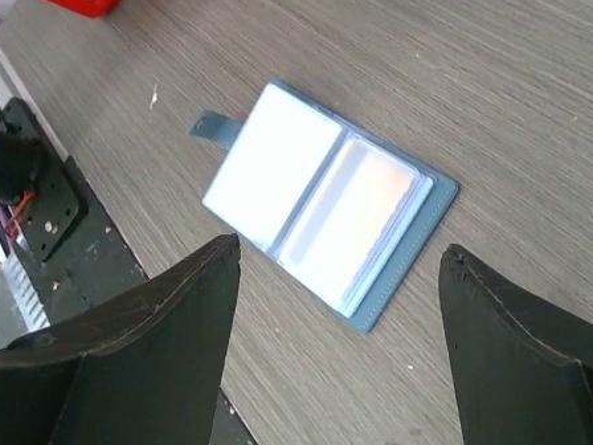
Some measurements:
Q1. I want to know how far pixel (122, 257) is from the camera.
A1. 43.6 centimetres

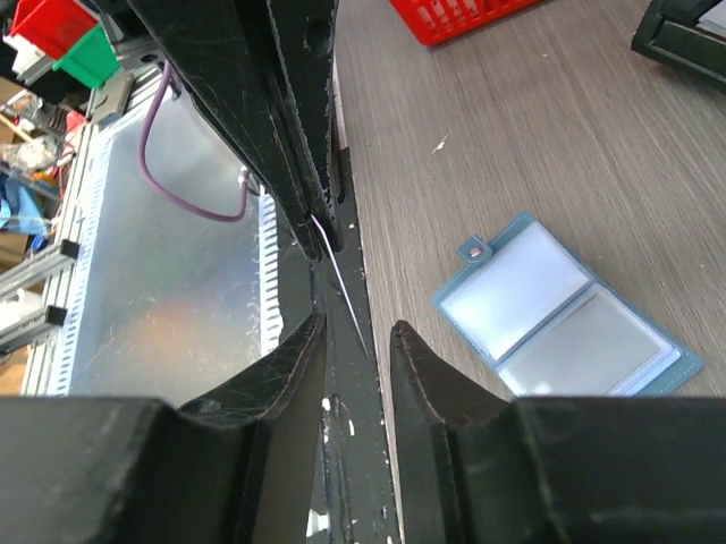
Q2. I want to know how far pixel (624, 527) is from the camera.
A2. 2.9 centimetres

